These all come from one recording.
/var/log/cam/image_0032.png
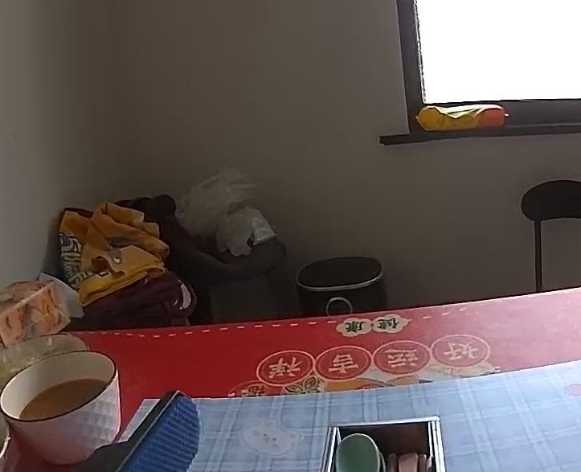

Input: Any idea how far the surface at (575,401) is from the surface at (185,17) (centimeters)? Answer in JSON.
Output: {"value_cm": 136}
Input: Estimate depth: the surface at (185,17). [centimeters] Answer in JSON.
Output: {"value_cm": 133}
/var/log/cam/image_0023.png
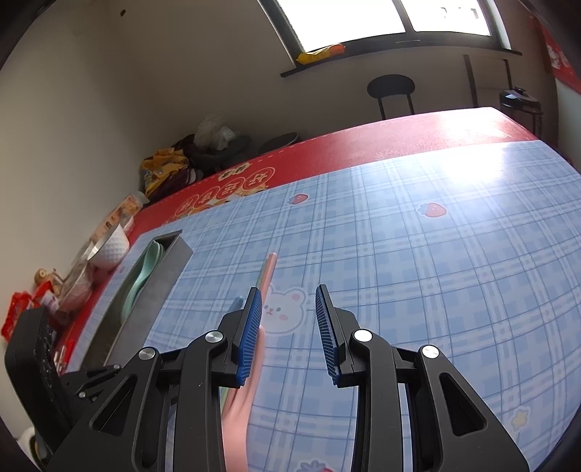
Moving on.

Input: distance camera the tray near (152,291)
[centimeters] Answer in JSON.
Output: {"value_cm": 25}
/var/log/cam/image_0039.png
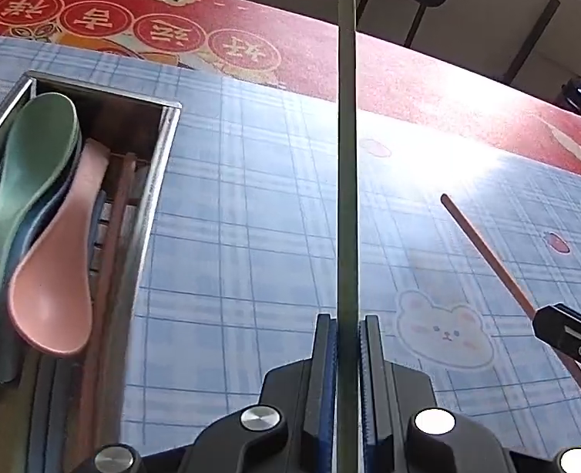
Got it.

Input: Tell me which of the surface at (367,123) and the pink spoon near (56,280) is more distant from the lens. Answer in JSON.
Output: {"value": "surface at (367,123)"}
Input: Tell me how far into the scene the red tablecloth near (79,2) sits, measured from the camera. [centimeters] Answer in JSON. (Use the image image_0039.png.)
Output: {"value_cm": 39}
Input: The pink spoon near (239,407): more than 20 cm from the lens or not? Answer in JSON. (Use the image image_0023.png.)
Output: {"value": false}
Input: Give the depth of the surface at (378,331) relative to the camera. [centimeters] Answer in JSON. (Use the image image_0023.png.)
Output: {"value_cm": 14}
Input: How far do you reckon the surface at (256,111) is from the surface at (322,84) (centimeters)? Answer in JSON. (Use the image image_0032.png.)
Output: {"value_cm": 20}
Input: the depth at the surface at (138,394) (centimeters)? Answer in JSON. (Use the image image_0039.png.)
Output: {"value_cm": 18}
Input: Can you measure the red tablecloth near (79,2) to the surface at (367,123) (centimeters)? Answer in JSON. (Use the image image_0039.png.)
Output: {"value_cm": 30}
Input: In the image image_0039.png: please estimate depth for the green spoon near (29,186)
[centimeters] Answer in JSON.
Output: {"value_cm": 19}
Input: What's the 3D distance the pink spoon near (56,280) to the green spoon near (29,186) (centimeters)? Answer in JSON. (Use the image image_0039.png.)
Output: {"value_cm": 5}
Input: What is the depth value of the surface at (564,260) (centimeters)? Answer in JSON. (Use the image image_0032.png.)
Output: {"value_cm": 130}
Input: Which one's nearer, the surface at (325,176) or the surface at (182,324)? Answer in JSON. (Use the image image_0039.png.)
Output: {"value": "surface at (182,324)"}
